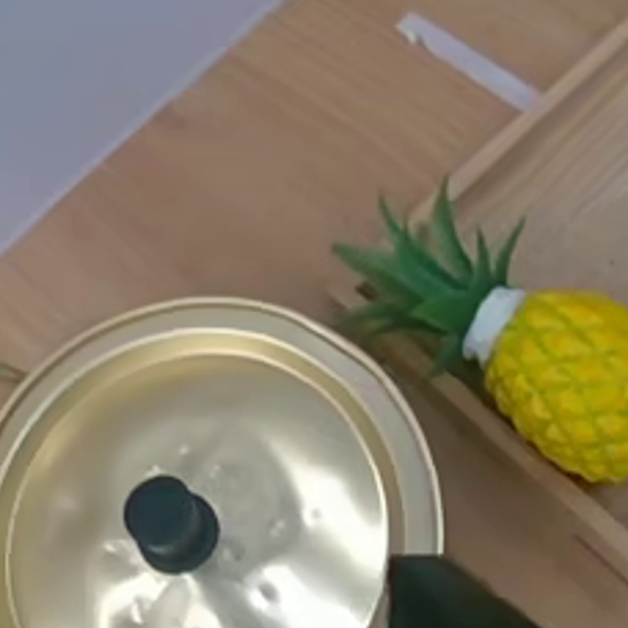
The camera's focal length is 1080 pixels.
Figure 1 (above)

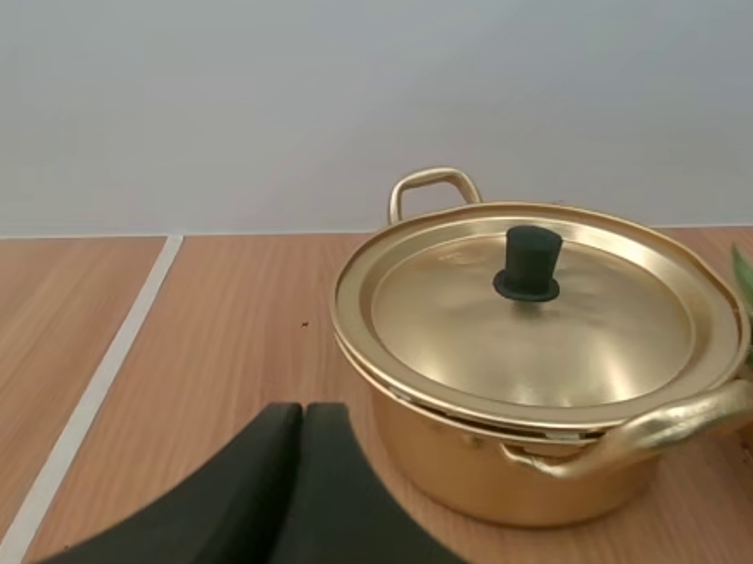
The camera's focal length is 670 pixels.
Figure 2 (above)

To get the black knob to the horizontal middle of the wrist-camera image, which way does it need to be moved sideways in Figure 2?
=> left
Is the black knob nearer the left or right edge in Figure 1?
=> left
